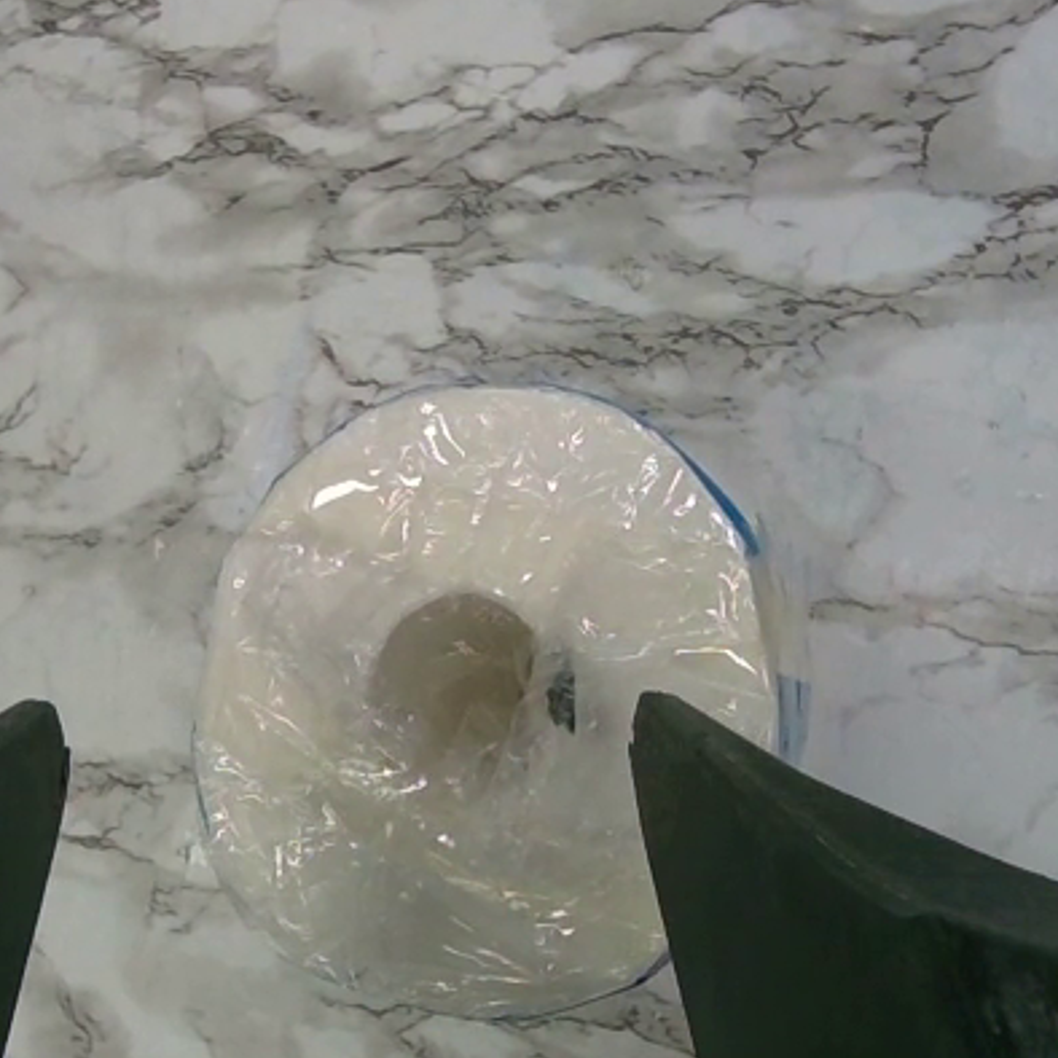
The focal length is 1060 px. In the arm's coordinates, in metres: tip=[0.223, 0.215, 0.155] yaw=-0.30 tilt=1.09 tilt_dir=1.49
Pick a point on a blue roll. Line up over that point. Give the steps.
Blue roll: at (406, 823)
Where the gripper would land: (431, 732)
Gap right in the picture ≈ -0.006 m
Gap up in the picture ≈ -0.015 m
Picture right, in the arm's axes = (cos(yaw), sin(yaw)) = (cos(-0.30), sin(-0.30)) = (0.955, -0.296)
Picture up, in the arm's axes = (-sin(yaw), cos(yaw)) = (0.296, 0.955)
Move = gap right × picture right + gap up × picture up = -0.006 × (0.955, -0.296) + (-0.015) × (0.296, 0.955) = (-0.010, -0.013) m
Goal = tip + move = (0.223, 0.215) + (-0.010, -0.013) = (0.213, 0.202) m
Length of the move = √((-0.010)² + (-0.013)²) = 0.016 m
Lined up before moving (within 0.02 m)? 0.016 < 0.02, so yes
